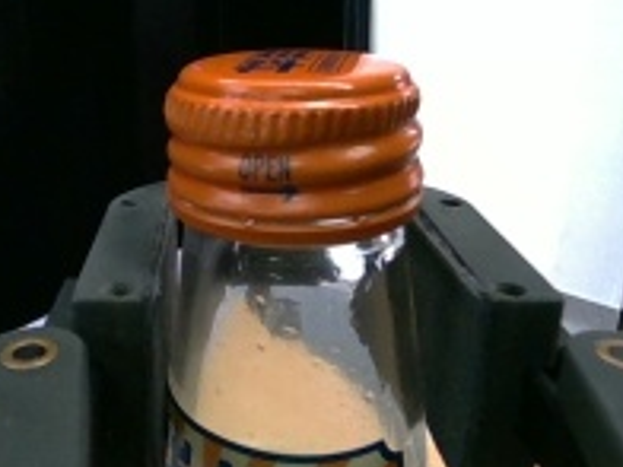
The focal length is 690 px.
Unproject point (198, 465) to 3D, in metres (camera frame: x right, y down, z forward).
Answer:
(-0.013, 0.027, 0.080)

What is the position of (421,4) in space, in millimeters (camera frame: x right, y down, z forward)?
(286, -609, 1857)

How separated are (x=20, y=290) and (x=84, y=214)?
0.23 m

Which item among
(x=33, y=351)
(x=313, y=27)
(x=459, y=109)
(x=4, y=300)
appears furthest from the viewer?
(x=459, y=109)

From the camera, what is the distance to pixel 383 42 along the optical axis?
1971 millimetres

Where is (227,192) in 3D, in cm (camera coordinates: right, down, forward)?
(-0.9, -0.4, 7.3)

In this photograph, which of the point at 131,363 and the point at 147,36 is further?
the point at 147,36

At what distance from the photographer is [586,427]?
0.07 m

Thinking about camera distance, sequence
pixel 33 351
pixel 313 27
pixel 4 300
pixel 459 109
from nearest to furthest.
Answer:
pixel 33 351 < pixel 4 300 < pixel 313 27 < pixel 459 109

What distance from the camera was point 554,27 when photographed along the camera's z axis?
169.1cm

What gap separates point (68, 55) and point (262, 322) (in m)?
1.50

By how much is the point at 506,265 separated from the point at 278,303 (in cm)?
2.8

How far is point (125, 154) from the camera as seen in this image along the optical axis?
1623mm

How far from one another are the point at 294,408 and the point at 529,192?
74.54 inches

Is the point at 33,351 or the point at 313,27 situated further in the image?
the point at 313,27

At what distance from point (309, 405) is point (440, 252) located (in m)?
0.03

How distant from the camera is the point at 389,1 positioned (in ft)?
6.25

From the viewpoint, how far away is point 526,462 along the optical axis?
0.09 m

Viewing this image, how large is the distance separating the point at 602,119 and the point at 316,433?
179.5cm

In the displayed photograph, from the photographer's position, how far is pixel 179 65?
64.14 inches

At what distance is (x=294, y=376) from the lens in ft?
0.25

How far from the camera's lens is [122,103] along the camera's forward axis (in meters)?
1.57

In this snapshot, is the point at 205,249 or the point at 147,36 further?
the point at 147,36
